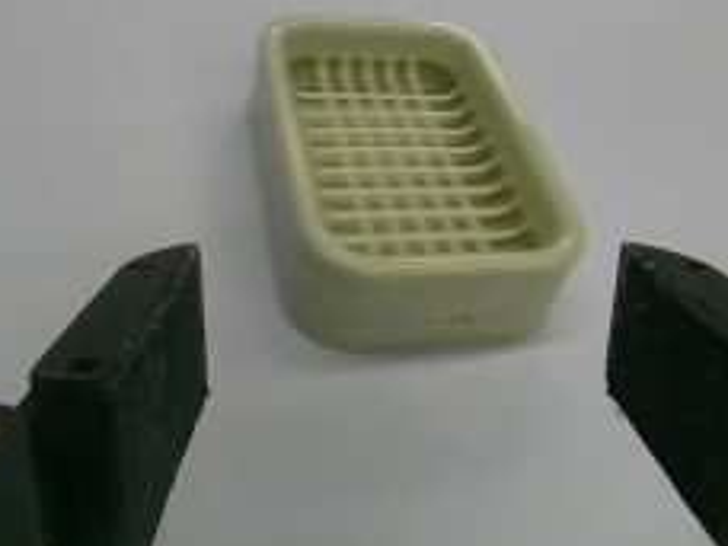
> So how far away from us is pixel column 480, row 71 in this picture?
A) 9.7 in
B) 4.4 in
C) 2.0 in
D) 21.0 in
A) 9.7 in
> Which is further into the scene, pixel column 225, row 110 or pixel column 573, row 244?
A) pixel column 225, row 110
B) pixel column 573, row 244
A) pixel column 225, row 110
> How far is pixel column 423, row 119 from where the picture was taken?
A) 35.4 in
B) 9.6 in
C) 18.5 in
B) 9.6 in
